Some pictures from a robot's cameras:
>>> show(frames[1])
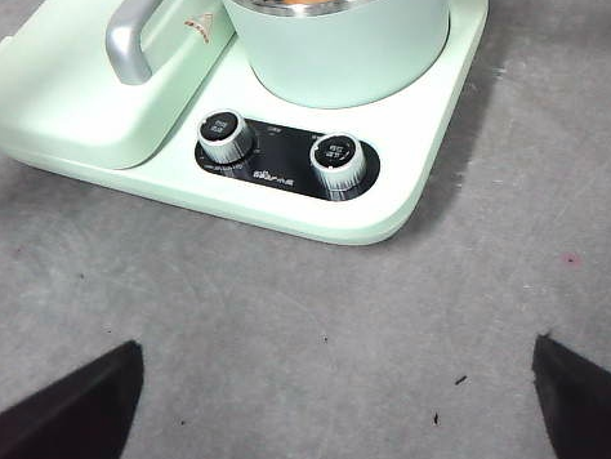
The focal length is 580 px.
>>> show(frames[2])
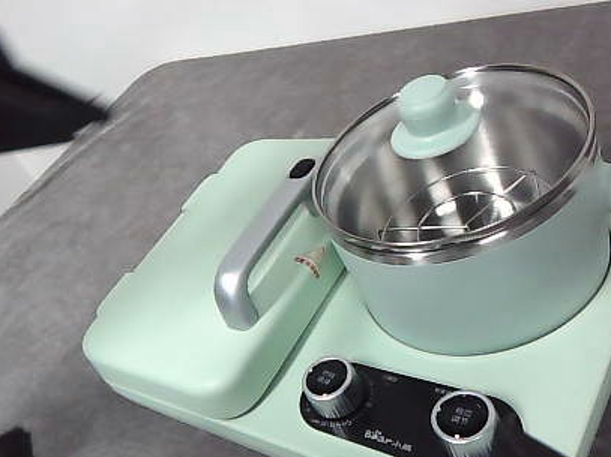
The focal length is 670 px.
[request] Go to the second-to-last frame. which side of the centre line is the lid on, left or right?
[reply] left
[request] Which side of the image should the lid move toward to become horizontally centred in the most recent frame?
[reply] left
